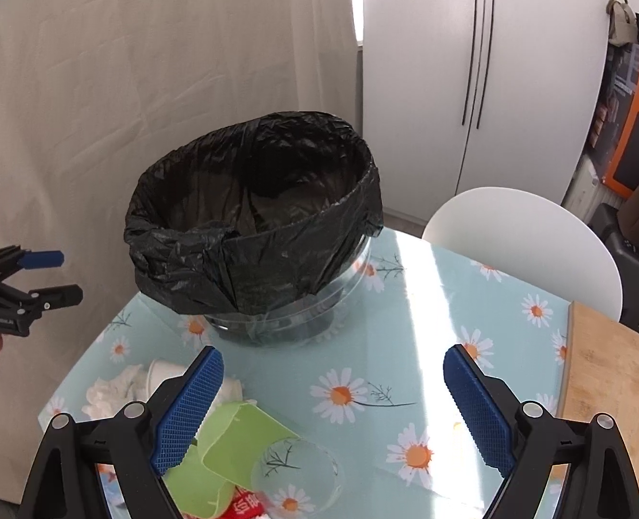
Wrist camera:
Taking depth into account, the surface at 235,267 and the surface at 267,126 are 23 cm apart.
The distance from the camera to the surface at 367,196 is 23 cm.
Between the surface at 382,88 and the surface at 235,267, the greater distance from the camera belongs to the surface at 382,88.
